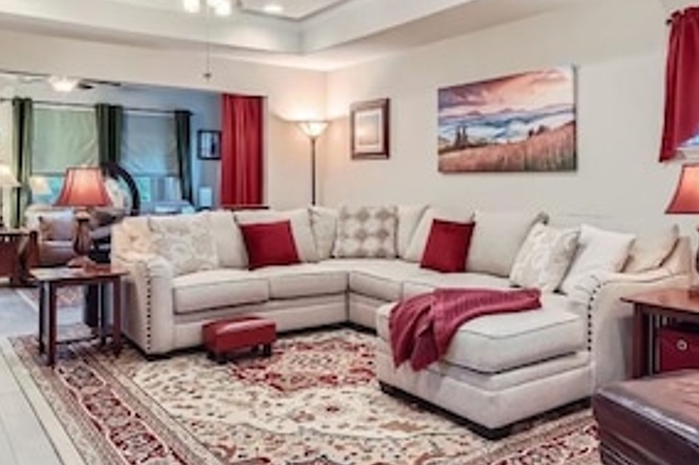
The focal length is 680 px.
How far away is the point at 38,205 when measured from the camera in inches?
358

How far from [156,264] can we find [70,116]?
17.8 feet

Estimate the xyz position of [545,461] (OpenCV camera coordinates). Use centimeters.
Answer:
(86, 98, 295)

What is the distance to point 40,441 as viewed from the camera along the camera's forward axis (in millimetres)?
3428

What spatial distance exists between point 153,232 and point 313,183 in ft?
9.68

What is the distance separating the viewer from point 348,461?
120 inches

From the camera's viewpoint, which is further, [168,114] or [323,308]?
[168,114]

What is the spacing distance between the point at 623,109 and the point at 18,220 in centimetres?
762

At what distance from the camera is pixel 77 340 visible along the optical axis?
17.6 feet

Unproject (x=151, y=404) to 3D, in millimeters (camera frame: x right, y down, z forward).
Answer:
(-1026, 900, 3880)

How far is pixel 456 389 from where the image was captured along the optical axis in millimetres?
3355

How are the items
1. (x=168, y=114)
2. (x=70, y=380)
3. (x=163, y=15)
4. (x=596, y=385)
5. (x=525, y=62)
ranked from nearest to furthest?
(x=596, y=385), (x=70, y=380), (x=525, y=62), (x=163, y=15), (x=168, y=114)

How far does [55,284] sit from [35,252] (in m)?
3.80

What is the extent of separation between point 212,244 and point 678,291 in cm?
341

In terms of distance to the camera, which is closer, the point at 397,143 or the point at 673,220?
the point at 673,220

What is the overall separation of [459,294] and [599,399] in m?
1.21

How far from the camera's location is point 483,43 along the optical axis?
5.58 metres

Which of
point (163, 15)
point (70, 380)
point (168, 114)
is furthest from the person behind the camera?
point (168, 114)

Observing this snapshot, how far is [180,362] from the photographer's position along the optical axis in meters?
4.71

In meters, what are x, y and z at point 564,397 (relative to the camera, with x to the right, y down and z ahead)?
(1.12, 0.83, 3.45)

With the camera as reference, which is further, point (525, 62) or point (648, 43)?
point (525, 62)

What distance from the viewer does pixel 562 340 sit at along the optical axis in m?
3.41

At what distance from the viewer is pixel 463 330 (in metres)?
3.31
